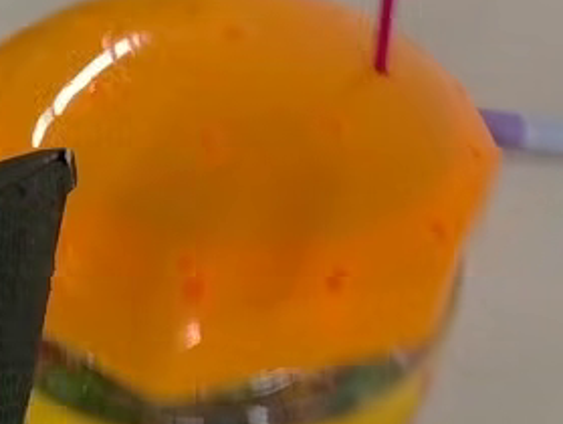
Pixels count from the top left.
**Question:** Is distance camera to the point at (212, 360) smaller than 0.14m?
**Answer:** no

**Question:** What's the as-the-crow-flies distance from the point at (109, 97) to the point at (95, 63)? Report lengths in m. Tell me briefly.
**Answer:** Between the point at (109, 97) and the point at (95, 63), the distance is 0.015m.

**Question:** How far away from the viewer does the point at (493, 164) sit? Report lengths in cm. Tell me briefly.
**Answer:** The point at (493, 164) has a depth from the camera of 21.2cm.

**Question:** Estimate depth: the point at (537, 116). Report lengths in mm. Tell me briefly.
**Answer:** In camera coordinates, the point at (537, 116) has a depth of 567mm.

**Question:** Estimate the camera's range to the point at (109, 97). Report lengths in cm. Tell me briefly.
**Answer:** Seen from the camera, the point at (109, 97) lies at a depth of 20.2cm.

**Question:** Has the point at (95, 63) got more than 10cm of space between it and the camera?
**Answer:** yes

